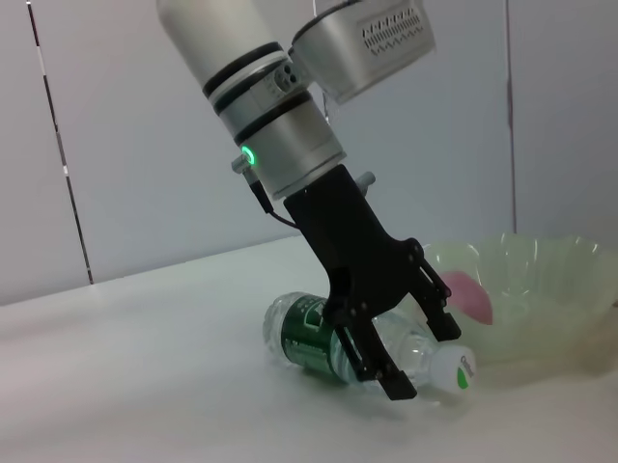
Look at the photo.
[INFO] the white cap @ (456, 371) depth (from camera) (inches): 15.5
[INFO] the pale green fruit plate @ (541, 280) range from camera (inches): 22.5
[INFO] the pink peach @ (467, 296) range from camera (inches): 19.7
